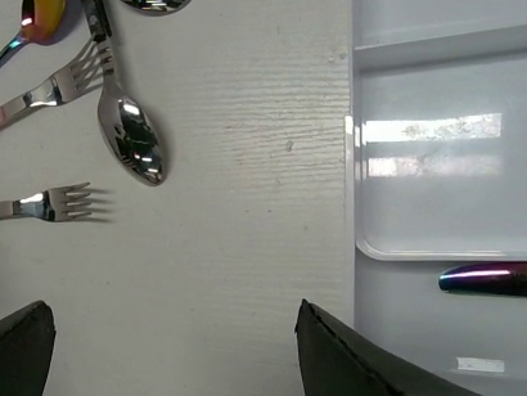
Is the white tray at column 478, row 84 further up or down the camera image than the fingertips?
up

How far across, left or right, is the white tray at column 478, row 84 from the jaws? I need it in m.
0.15 metres to the right

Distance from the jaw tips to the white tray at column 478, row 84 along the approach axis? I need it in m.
0.14 metres

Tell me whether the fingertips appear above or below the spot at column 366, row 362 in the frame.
above

